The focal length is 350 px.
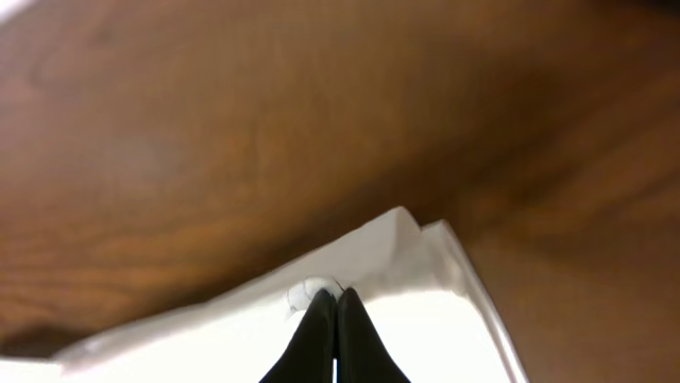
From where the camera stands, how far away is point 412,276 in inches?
7.04

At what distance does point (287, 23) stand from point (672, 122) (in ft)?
0.717

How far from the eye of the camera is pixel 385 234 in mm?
189

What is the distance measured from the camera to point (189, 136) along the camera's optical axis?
0.258 m

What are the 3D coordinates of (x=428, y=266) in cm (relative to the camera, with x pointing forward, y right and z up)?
(17.7, 4.7, -3.9)

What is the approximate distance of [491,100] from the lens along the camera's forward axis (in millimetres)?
179

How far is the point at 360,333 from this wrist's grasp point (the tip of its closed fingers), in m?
0.027

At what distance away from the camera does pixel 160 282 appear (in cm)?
24.8

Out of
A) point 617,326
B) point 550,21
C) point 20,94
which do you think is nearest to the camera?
point 617,326

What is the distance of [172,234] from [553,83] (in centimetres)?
25.5

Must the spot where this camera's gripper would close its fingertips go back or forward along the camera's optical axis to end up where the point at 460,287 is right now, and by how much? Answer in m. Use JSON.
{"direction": "forward", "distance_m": 0.075}

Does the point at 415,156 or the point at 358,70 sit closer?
the point at 415,156

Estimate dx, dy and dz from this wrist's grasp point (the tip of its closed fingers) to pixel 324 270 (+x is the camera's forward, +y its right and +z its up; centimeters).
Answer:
(10.4, -0.7, -1.2)

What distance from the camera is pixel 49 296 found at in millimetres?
294

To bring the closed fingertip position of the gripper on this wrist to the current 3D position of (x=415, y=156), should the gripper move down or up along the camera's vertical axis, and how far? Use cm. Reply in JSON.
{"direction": "up", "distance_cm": 5.3}

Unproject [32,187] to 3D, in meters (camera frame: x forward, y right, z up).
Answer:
(0.328, -0.292, 0.002)

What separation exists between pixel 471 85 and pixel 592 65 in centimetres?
5.5

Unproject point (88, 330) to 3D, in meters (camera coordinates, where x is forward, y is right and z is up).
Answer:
(0.270, -0.196, -0.111)

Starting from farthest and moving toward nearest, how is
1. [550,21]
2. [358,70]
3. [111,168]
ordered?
1. [111,168]
2. [358,70]
3. [550,21]

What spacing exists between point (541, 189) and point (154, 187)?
259 mm

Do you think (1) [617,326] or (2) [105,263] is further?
(2) [105,263]

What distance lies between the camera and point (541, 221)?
0.533ft

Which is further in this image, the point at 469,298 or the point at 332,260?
the point at 332,260

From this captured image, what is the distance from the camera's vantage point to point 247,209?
0.749ft

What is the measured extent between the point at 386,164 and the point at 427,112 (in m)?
0.037

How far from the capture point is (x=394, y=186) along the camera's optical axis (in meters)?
0.193

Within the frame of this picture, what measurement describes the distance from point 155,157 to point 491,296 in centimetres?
25.2
